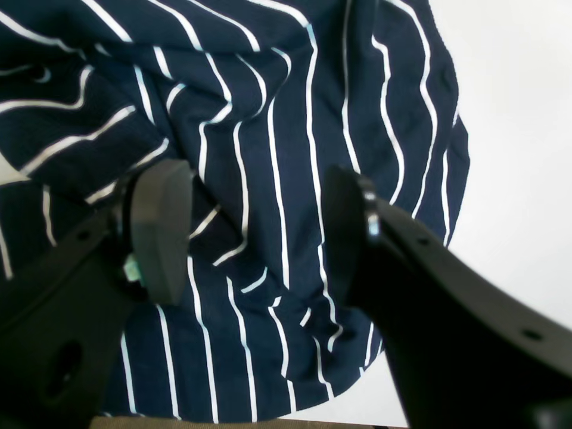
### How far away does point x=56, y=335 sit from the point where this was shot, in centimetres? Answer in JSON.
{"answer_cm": 5.9}

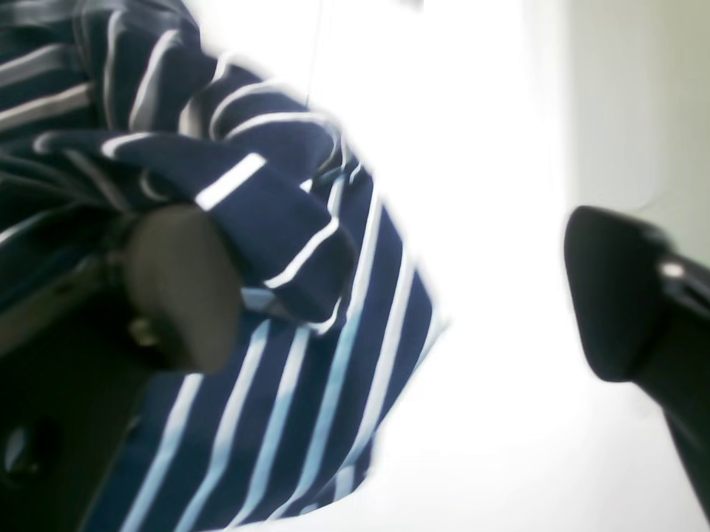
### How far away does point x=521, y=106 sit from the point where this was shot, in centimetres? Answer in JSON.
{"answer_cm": 42.2}

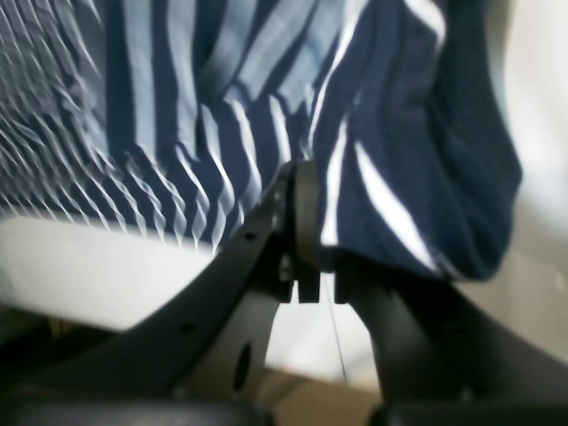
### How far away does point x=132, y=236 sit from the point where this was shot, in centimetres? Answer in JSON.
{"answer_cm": 32.7}

